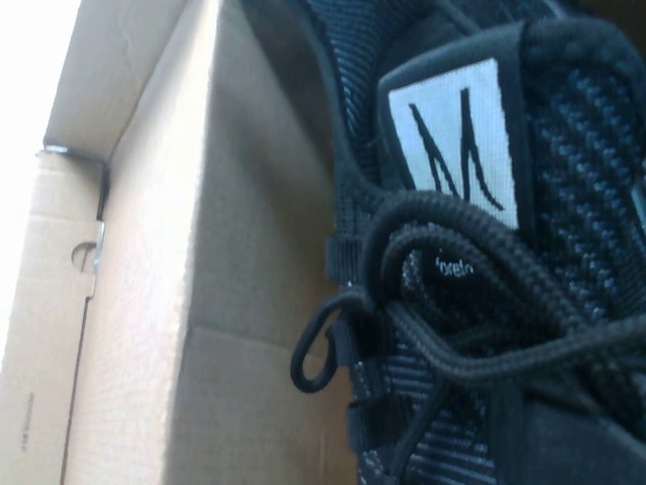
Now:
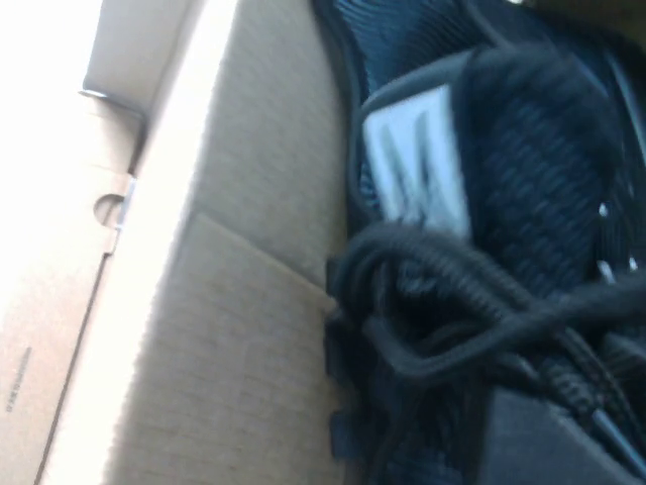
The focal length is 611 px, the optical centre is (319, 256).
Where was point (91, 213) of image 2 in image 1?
[69, 263]
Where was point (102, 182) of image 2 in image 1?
[75, 232]
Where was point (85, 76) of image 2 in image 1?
[45, 134]
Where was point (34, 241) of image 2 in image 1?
[22, 296]
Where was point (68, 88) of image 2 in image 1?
[28, 145]
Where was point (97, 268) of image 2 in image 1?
[82, 312]
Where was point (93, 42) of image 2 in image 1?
[50, 110]
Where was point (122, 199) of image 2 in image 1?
[95, 245]
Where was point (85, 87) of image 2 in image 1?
[46, 144]
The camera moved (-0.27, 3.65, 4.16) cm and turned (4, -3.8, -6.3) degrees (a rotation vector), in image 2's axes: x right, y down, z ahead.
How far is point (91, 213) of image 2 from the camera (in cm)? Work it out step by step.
Match in image 1: (69, 263)
Lens distortion: small
Without the rotation = (69, 263) rotated by (-4, 3.8, 6.3) degrees = (113, 280)
Disparity in y = 280 − 213 = 67 px
Pixels from centre = 280 − 256 = 24 px
Depth = (focal length × move down − pixels from centre × move ahead) / disparity = (611 × 3.65 − 24 × 4.16) / 67 = (2230.15 − 99.84) / 67 = 2130.31 / 67 = 31.8 cm
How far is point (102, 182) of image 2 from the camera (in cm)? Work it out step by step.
Match in image 1: (75, 232)
Lens distortion: small
Without the rotation = (75, 232) rotated by (-4, 3.8, 6.3) degrees = (123, 251)
Disparity in y = 251 − 182 = 69 px
Pixels from centre = 251 − 256 = -5 px
Depth = (focal length × move down − pixels from centre × move ahead) / disparity = (611 × 3.65 − (-5) × 4.16) / 69 = (2230.15 − (-20.8)) / 69 = 2250.95 / 69 = 32.6 cm
